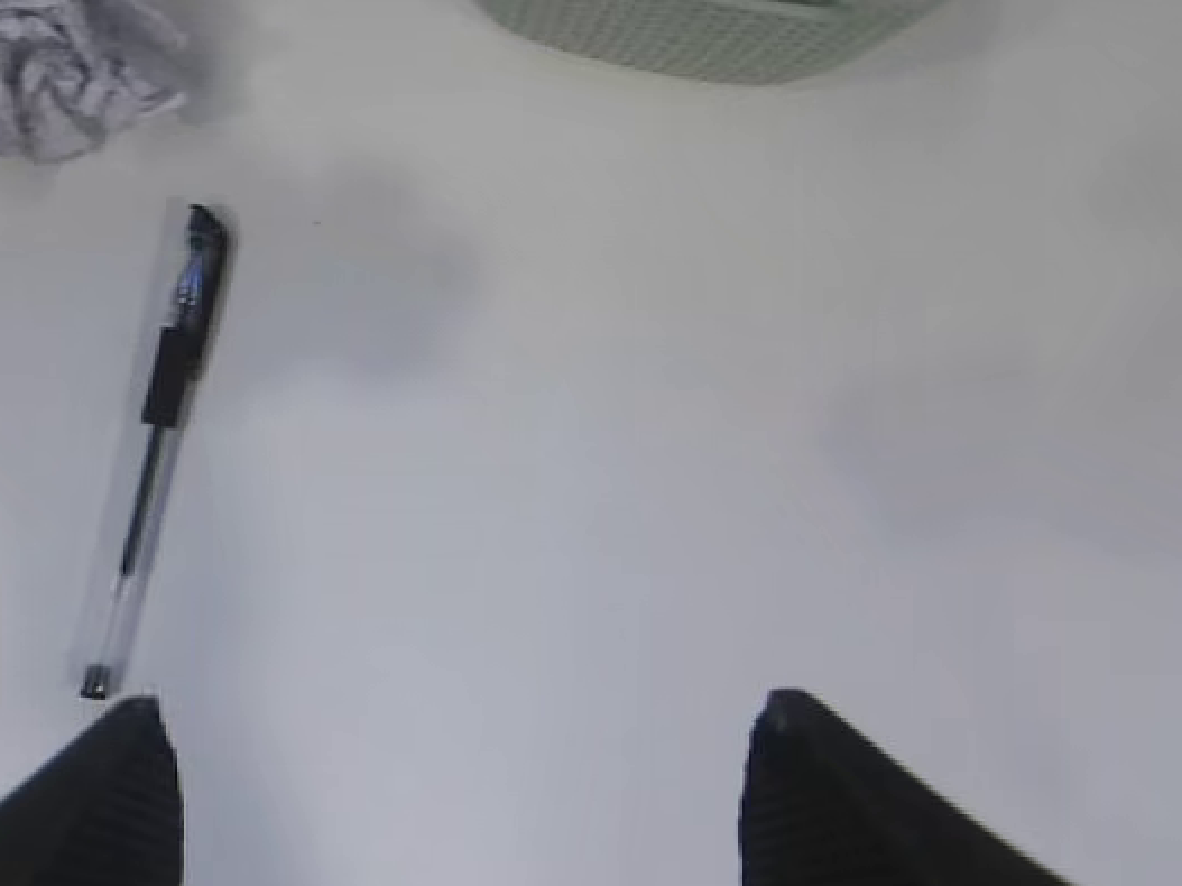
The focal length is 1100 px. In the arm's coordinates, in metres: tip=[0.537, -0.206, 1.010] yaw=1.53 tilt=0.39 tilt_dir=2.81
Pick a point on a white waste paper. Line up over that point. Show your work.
White waste paper: pixel (39, 79)
Spot straight below the gripper: (361, 538)
Offset right in the image ~ -0.087 m
Offset up in the image ~ 0.130 m
Image right, in the arm's axes = (cos(yaw), sin(yaw)) = (cos(1.53), sin(1.53)) = (0.041, 0.999)
Image up, in the arm's axes = (-sin(yaw), cos(yaw)) = (-0.999, 0.041)
Move = offset right * image right + offset up * image up = -0.087 * (0.041, 0.999) + 0.130 * (-0.999, 0.041) = (-0.133, -0.082) m
New position = tip + move = (0.537, -0.206) + (-0.133, -0.082) = (0.404, -0.288) m
Distance to move = sqrt((-0.133)**2 + (-0.082)**2) = 0.156 m
Already lined up (within 0.02 m)? 0.156 >= 0.02, so no
